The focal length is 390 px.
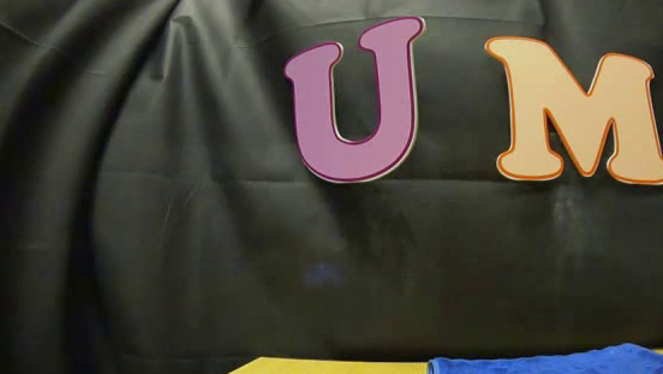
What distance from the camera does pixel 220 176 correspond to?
675 millimetres

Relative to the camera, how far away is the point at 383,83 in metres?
0.603

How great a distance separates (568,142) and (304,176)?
1.495 feet

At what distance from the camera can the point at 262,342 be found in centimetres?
62.5

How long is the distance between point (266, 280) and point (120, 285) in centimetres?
25.5

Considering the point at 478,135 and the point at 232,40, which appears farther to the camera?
the point at 232,40

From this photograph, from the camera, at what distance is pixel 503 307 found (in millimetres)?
541

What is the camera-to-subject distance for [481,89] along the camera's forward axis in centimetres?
62.1

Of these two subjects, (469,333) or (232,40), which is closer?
(469,333)

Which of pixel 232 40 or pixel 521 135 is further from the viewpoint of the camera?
pixel 232 40

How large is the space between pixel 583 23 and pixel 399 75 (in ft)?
1.439

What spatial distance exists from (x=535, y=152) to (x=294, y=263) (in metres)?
0.456

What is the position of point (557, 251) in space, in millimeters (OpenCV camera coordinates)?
(360, 105, 530)

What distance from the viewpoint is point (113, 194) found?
1.848 ft

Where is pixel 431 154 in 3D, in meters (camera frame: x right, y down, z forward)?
(0.162, -0.064, 0.622)

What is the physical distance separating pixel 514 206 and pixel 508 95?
0.223 meters

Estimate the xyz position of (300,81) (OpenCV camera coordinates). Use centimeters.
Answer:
(-6.4, -22.7, 70.5)

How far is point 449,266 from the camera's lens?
58.2 cm

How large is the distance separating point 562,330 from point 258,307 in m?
0.525

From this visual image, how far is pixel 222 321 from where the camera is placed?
2.024ft

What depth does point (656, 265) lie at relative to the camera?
0.467 meters
